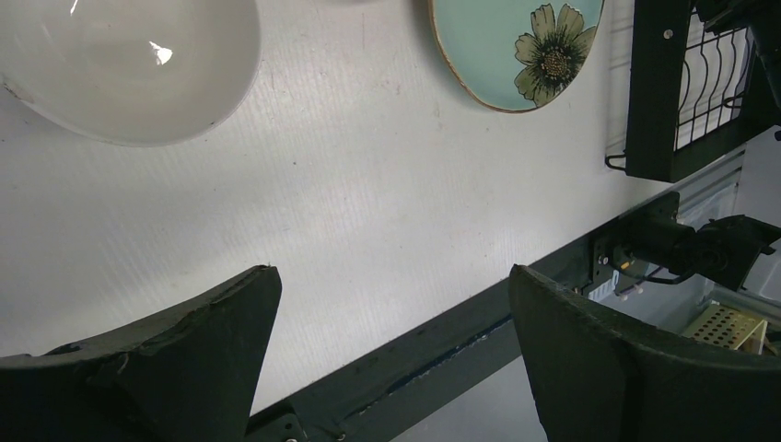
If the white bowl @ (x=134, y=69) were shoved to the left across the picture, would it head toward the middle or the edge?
The edge
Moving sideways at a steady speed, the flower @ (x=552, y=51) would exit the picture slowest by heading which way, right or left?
Left
